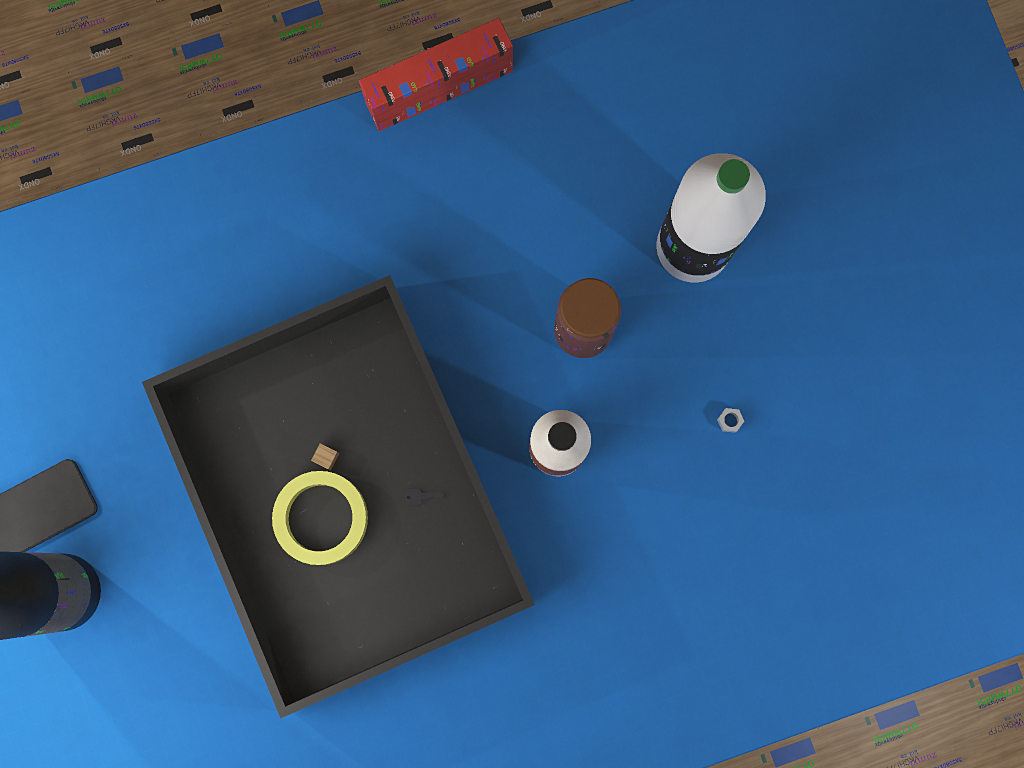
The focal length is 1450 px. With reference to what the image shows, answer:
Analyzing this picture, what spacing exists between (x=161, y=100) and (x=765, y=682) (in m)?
1.577

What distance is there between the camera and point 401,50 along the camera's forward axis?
261.5 cm

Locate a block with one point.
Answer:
(325,457)

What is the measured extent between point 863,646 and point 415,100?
808 millimetres

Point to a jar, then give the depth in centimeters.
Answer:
(587, 317), 154.0 centimeters

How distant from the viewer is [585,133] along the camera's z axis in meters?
1.720

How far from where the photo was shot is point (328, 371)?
168.1 cm

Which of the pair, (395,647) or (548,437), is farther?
(395,647)

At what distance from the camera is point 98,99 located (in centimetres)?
260.2

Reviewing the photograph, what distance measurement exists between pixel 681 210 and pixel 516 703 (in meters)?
0.586

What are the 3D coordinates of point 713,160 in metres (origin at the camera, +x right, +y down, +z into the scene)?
(0.202, -0.225, 1.454)

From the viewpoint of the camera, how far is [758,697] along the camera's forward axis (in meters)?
1.637

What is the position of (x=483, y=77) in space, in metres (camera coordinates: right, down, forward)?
(-0.034, -0.360, 1.702)

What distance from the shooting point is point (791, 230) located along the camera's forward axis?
5.596 ft

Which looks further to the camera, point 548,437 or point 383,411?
point 383,411

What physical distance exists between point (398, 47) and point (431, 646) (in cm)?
138.0

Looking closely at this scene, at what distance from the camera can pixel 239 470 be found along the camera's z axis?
5.466 ft

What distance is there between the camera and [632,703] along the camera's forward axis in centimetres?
163.6

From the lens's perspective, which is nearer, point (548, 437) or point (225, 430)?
point (548, 437)
